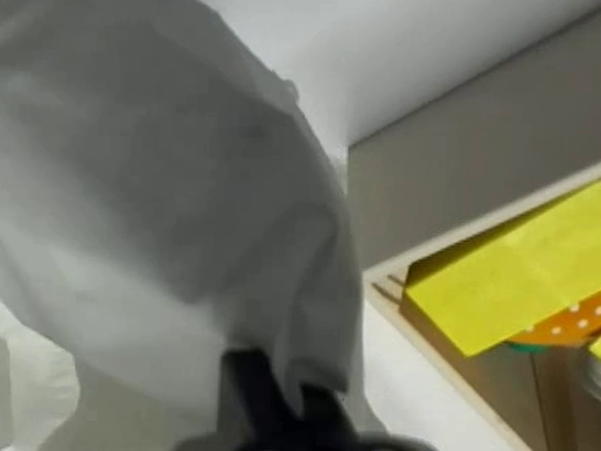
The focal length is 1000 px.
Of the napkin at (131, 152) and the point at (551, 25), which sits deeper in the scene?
the point at (551, 25)
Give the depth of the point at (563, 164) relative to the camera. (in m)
~0.291m
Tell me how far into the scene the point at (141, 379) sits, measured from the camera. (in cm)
~16.7cm
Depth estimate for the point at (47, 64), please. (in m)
~0.167m
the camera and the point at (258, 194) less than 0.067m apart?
no
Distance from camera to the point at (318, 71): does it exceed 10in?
yes
